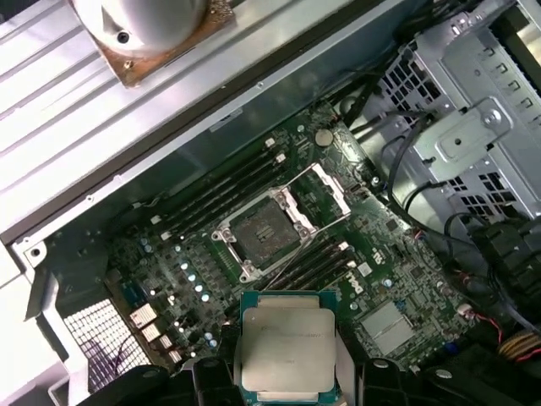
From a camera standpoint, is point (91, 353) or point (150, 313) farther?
point (150, 313)

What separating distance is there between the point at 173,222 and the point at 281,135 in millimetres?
154

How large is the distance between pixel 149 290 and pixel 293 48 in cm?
28.4

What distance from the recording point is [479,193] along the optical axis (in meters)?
0.342

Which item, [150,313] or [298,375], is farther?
[150,313]

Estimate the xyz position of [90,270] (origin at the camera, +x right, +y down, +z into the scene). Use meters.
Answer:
(-0.155, 0.056, 0.291)

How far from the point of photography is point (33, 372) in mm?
382

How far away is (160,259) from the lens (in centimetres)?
36.9

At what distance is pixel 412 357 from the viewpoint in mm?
364

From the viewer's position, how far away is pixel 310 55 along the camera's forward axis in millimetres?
227

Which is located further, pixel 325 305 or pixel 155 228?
pixel 155 228

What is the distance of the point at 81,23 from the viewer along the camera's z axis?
40.8 centimetres

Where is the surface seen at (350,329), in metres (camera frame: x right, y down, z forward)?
(0.035, 0.053, 0.145)

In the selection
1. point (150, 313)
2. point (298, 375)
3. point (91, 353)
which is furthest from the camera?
point (150, 313)

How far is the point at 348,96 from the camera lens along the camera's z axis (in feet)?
1.297

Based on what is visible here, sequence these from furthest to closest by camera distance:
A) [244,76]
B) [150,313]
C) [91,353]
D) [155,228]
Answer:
1. [155,228]
2. [150,313]
3. [91,353]
4. [244,76]

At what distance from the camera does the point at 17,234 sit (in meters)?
0.220

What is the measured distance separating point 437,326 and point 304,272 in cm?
15.9

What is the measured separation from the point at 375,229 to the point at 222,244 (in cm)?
17.0

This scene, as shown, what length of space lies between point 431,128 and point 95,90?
0.376m

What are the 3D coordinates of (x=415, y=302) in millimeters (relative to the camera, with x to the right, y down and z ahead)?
(162, 106, 368)

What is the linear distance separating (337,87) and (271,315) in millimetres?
303

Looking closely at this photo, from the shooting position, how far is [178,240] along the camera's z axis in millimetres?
368
